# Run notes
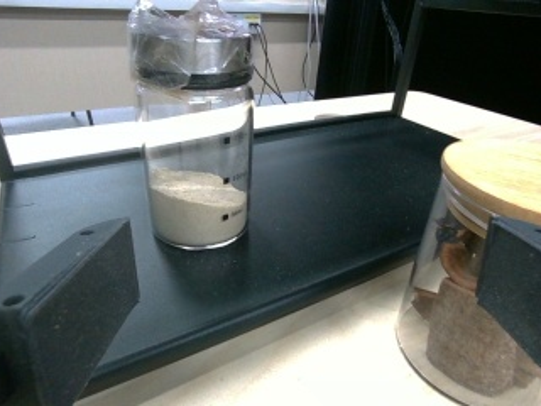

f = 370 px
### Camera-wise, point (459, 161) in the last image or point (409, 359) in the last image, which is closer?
Point (459, 161) in the last image is in front.

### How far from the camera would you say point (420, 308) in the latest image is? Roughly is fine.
Roughly 15 centimetres.

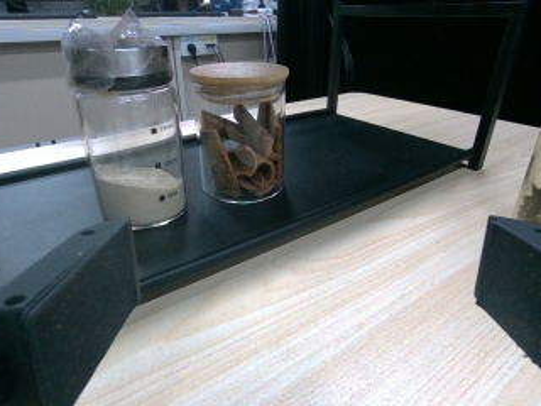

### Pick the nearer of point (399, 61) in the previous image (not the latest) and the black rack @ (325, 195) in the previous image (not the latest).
That would be the black rack @ (325, 195) in the previous image (not the latest).

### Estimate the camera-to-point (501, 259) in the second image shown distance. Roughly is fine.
Approximately 8 centimetres.

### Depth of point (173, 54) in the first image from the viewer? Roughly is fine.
15 centimetres, roughly.

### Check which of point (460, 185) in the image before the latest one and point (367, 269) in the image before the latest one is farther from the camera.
Point (367, 269) in the image before the latest one is the farther one.

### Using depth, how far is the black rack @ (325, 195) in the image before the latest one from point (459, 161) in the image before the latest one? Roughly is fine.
It comes to 14 centimetres.

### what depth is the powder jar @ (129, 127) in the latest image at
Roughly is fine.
Approximately 20 centimetres.

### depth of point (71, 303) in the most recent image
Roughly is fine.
I'd say 6 centimetres.

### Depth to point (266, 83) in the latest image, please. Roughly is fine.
23 centimetres or so.

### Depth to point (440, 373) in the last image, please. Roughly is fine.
15 centimetres or so.

